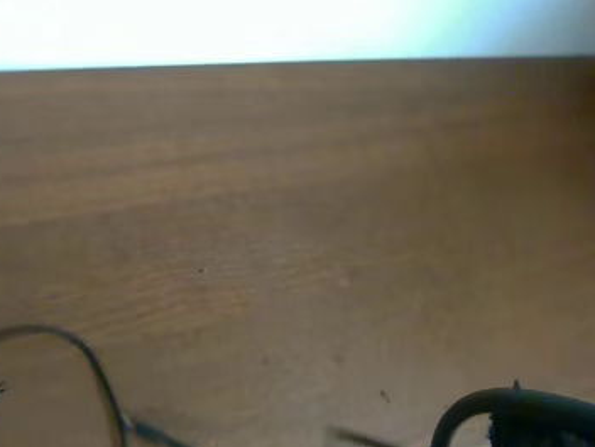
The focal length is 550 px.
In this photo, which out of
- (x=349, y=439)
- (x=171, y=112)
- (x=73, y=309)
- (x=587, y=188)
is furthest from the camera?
(x=587, y=188)

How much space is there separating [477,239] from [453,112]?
17.7 cm

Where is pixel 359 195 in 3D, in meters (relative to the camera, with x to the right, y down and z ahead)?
(0.059, -0.027, 0.542)

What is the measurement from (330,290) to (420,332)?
0.088 m

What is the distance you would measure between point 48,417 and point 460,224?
0.423 metres

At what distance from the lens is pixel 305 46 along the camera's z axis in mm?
585

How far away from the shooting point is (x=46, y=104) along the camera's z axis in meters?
0.447

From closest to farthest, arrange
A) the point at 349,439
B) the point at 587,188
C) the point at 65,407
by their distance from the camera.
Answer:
the point at 65,407
the point at 349,439
the point at 587,188

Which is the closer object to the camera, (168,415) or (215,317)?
(168,415)

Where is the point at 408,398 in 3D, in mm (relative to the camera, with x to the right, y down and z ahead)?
(87, 140, 449)

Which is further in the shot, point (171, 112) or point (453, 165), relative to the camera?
point (453, 165)

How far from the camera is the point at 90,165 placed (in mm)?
436

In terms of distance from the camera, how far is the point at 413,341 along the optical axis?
0.479 m

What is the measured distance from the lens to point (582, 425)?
0.082 meters

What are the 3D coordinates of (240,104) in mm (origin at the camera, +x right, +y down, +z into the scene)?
(-57, -118, 539)

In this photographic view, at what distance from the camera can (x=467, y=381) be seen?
0.481 meters

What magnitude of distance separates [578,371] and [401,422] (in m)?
0.212

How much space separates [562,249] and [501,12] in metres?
0.290

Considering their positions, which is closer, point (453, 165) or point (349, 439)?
point (349, 439)

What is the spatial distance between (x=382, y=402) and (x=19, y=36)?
41.2 centimetres

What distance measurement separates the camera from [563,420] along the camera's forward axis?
85mm

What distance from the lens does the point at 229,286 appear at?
0.433m

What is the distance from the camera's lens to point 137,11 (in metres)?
0.452
